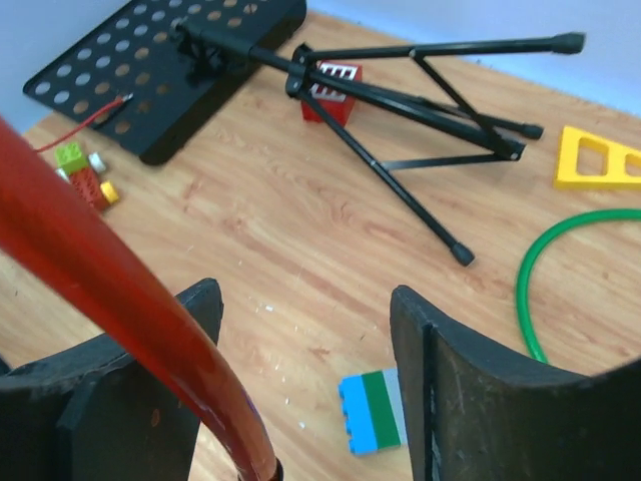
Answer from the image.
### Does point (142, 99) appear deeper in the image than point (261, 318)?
Yes

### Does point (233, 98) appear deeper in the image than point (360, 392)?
Yes

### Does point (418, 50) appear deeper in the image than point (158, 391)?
Yes

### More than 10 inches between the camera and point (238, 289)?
Yes

